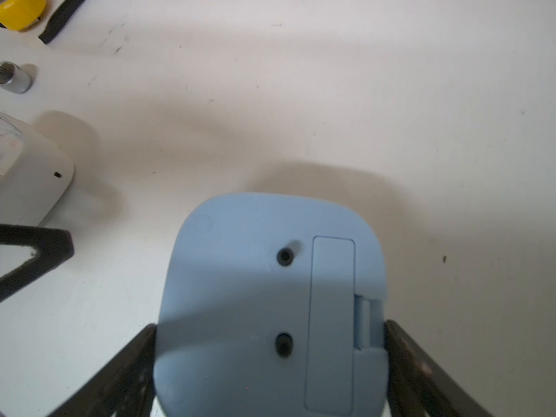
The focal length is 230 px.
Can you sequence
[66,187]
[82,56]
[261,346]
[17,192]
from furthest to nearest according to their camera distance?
[82,56] → [66,187] → [17,192] → [261,346]

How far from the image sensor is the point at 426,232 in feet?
0.482

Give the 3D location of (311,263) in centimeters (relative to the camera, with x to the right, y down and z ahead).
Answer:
(1.2, 1.9, 8.6)

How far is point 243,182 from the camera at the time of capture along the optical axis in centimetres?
16.8

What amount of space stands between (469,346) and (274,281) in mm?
122

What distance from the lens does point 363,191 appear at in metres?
0.156

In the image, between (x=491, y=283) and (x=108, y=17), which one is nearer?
(x=491, y=283)

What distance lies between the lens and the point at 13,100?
0.228m

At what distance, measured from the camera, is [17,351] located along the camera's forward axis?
160 mm

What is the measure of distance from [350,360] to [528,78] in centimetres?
21.0

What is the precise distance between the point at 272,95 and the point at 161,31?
14.5 cm

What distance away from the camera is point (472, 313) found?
0.443 ft

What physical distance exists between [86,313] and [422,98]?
0.277 meters

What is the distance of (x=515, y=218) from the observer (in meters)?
0.143

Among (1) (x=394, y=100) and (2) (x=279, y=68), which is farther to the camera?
(2) (x=279, y=68)

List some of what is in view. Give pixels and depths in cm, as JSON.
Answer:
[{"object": "alarm", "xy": [269, 260], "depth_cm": 8.6}]

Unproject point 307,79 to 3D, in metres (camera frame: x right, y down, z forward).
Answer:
(0.022, -0.095, 0.184)

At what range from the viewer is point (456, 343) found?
13.3 centimetres
